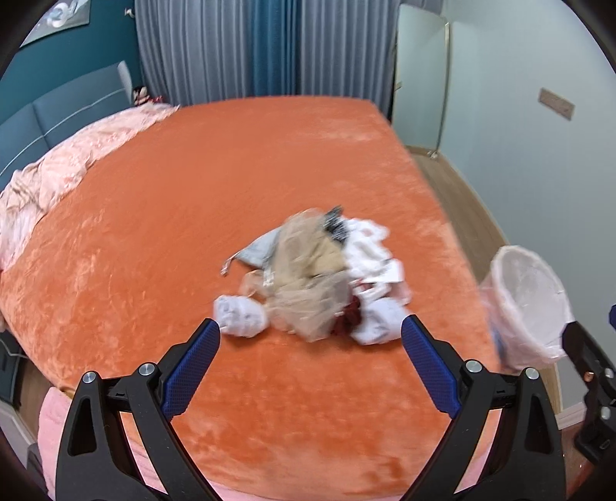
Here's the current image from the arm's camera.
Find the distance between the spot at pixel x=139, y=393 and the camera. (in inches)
2.1 inches, roughly.
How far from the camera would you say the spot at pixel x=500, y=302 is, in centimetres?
The camera is 26.8 centimetres from the spot at pixel x=500, y=302.
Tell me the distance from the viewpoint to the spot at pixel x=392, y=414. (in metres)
Approximately 0.207 metres.
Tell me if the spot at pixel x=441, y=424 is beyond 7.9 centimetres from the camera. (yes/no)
yes
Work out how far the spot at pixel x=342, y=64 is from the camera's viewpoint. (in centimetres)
147.0 centimetres from the camera.
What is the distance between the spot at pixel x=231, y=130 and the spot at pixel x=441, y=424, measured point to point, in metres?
About 1.053 metres, straight-line.
